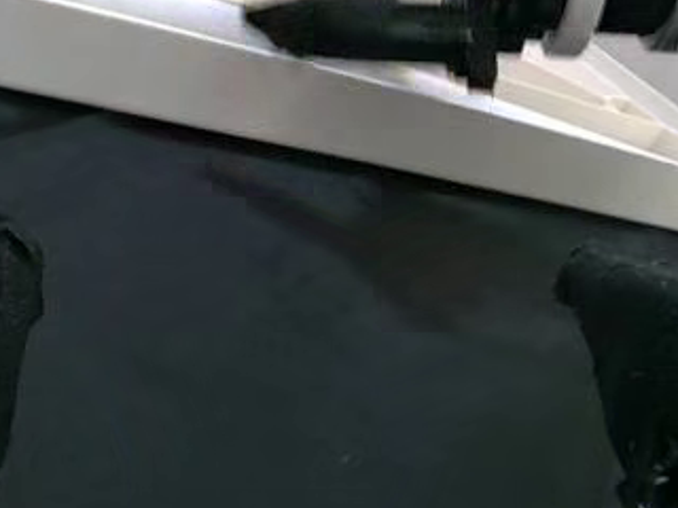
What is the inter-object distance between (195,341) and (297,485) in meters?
0.04

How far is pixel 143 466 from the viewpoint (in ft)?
0.61

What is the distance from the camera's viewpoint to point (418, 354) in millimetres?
265

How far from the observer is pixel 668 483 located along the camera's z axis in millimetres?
87

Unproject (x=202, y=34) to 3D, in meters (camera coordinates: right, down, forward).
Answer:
(-0.045, -0.074, 0.283)

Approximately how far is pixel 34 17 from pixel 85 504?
0.15 meters

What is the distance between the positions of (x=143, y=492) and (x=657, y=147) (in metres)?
0.40

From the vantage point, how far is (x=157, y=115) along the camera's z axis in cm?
29.7

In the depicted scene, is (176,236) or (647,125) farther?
(647,125)

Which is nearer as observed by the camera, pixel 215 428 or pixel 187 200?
pixel 215 428

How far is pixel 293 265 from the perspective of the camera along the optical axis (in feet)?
0.89

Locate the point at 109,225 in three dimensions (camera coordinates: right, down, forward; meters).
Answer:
(-0.065, -0.008, 0.241)

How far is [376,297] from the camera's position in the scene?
27.8 centimetres

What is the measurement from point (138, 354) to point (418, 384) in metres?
0.08

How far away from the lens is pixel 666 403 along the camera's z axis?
8.8 cm

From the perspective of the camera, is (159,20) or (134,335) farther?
(159,20)

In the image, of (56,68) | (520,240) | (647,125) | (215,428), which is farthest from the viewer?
(647,125)

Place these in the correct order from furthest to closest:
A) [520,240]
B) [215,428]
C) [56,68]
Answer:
[520,240]
[56,68]
[215,428]

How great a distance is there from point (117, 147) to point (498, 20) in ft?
0.43

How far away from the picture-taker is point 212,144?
0.31 m

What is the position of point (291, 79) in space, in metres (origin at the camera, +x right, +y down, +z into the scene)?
(-0.017, -0.063, 0.306)

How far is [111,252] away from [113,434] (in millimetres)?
61

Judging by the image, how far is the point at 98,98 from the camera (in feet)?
0.93
